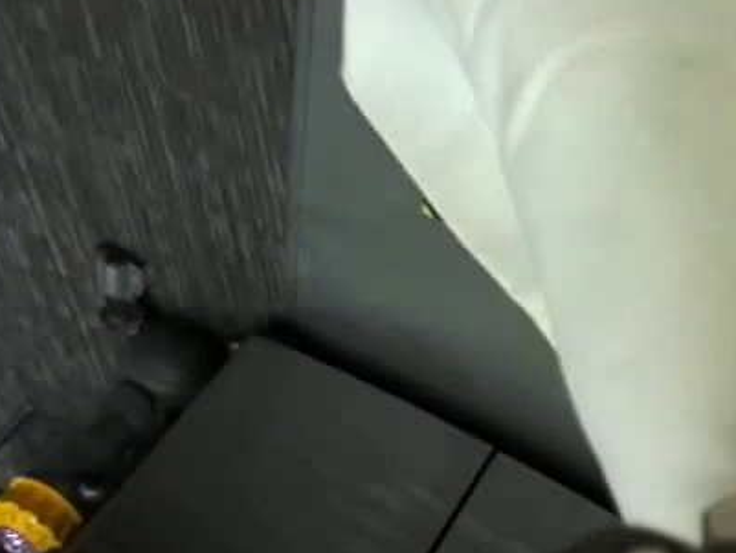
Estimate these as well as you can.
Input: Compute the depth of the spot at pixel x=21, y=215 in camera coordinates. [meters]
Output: 2.851 meters
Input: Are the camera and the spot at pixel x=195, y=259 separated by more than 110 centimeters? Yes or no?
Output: yes
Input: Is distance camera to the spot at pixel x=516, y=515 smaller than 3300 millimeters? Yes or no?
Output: yes
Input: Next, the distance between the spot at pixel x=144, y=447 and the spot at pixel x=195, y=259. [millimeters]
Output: 362 millimeters
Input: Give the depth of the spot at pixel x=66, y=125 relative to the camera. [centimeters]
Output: 258.2 centimeters
